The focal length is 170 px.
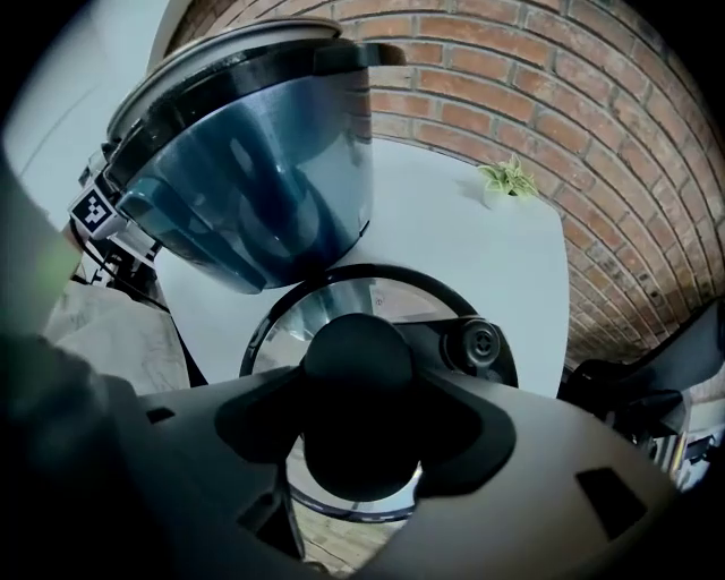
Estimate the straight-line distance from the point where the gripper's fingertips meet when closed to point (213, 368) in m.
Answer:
0.193

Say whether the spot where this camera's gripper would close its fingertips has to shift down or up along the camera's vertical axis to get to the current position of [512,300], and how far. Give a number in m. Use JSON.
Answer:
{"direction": "up", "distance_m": 0.033}

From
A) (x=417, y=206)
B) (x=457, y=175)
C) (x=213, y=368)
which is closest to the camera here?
(x=213, y=368)

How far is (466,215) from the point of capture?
22.9 centimetres

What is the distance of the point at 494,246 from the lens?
0.202 meters

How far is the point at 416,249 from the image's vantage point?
0.682 ft

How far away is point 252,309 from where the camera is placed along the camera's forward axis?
0.625 ft

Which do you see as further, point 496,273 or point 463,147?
point 463,147

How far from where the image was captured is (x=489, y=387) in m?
0.063

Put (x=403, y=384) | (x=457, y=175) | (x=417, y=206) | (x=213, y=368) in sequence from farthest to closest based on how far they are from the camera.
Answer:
(x=457, y=175), (x=417, y=206), (x=213, y=368), (x=403, y=384)

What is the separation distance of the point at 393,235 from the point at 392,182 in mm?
125

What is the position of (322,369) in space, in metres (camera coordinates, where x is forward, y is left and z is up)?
(0.092, 0.023, -0.050)

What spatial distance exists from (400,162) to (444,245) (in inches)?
8.84

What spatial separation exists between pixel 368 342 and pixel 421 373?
0.036 meters

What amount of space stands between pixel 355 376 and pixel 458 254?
0.191m

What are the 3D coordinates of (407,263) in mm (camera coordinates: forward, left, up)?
(200, -54, 25)

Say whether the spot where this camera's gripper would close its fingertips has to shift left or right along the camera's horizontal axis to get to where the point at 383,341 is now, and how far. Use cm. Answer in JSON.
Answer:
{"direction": "right", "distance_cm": 1.9}

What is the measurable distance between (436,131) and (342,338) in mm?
450

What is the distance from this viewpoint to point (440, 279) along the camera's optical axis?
188mm

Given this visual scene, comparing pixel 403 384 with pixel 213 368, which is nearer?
pixel 403 384

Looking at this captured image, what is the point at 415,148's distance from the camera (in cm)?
33.4

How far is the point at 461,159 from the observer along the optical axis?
308 millimetres

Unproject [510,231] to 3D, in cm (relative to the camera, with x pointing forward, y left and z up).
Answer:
(21.3, -23.1, 8.2)

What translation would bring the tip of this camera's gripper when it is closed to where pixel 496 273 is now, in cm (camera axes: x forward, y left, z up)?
(7.9, -17.7, 6.7)

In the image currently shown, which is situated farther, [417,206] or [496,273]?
[417,206]

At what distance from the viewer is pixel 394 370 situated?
91mm

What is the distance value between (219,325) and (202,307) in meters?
0.052
